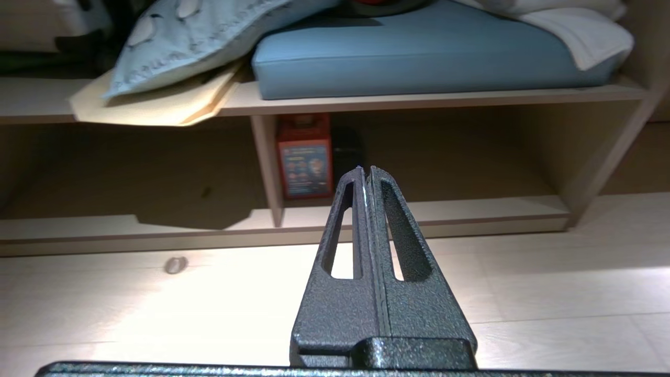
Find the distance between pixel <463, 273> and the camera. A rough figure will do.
about 87 centimetres
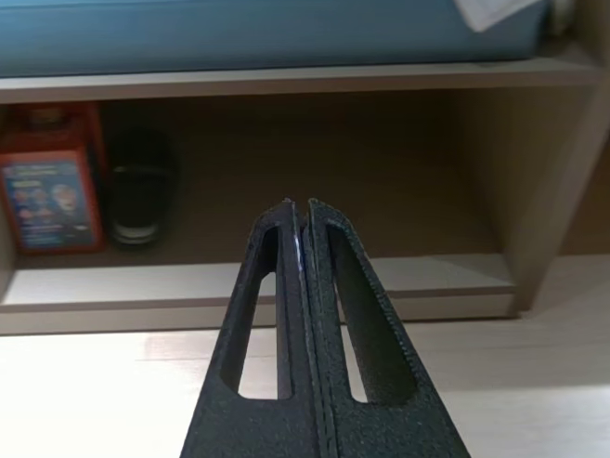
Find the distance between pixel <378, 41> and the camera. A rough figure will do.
about 70 centimetres
